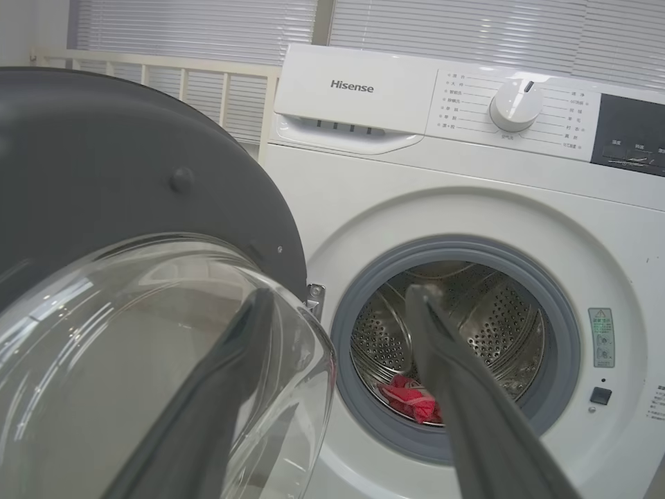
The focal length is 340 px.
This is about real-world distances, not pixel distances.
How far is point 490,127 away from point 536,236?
14.7 cm

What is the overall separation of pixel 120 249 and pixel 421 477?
0.525m

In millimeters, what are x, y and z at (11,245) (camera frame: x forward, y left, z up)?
(140, 137, 2)

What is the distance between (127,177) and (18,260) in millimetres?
64

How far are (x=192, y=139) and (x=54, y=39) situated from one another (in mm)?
1702

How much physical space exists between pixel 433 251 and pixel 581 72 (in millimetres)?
1106

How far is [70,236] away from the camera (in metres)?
0.159

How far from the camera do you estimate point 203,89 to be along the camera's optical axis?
129.5 centimetres

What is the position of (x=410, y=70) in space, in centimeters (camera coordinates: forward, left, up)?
(39.6, -9.0, 20.7)

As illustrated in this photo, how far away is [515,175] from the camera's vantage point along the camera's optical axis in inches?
15.60

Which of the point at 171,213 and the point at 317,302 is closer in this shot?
the point at 171,213

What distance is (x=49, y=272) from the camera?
0.151m

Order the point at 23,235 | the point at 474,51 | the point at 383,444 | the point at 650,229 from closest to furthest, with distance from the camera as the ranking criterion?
the point at 23,235 → the point at 650,229 → the point at 383,444 → the point at 474,51

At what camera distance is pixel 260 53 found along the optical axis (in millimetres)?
1288

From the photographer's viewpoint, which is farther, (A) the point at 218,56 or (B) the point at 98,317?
(A) the point at 218,56

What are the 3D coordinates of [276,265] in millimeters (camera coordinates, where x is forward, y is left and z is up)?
(334, 55, -17)

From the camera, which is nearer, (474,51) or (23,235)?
(23,235)

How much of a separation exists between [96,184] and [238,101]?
4.068 ft

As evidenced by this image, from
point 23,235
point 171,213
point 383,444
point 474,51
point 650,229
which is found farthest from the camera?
point 474,51

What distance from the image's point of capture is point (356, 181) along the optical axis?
43.4cm

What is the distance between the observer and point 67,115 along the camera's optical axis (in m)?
0.152

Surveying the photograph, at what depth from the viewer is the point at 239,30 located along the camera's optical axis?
4.228ft

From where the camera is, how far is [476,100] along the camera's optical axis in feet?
1.265
